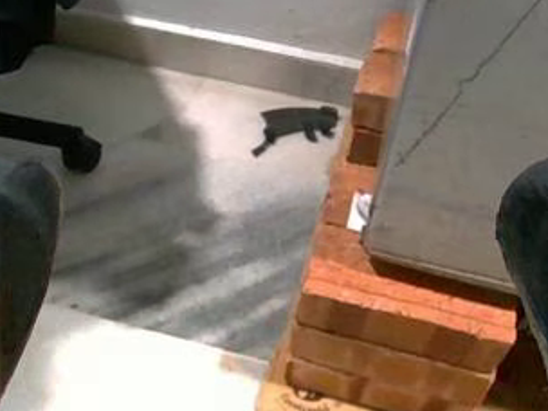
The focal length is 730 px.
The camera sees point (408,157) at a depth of 60.9 cm.
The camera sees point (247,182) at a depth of 104.7 cm.
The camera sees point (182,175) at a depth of 104.8 cm.
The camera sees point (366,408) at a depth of 84.3 cm.
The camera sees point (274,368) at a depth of 86.3 cm.
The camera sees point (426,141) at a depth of 59.1 cm.
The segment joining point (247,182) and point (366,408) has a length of 35.6 cm.
